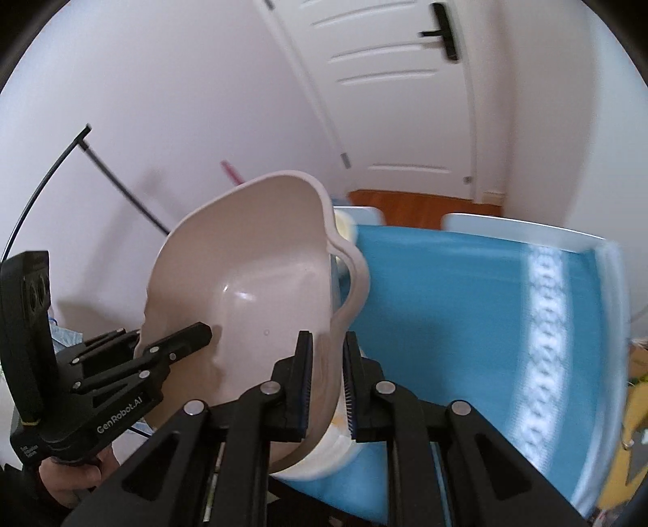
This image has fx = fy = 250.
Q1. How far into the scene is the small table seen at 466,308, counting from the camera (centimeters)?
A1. I'd estimate 26.5 centimeters.

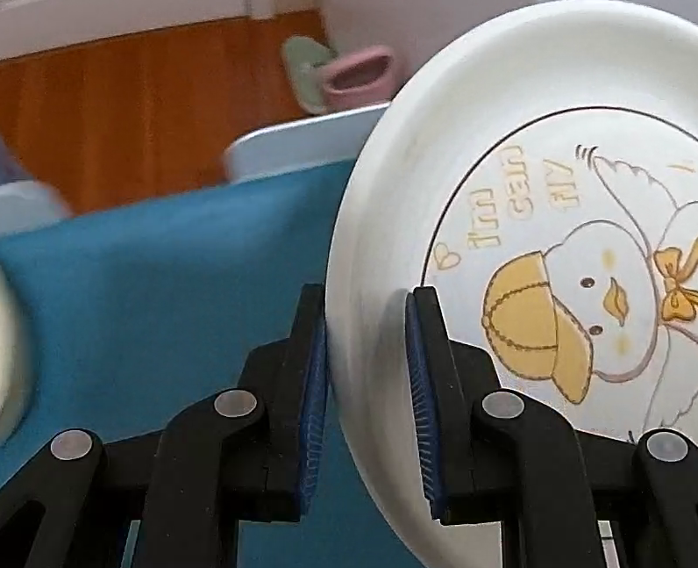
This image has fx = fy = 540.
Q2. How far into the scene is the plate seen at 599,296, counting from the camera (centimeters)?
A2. I'd estimate 14.5 centimeters.

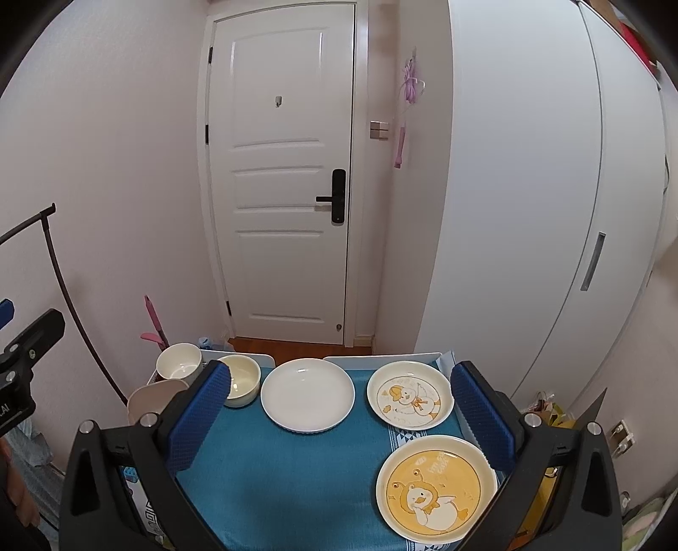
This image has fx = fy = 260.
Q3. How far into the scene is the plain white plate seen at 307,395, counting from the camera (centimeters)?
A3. I'd estimate 53.1 centimeters.

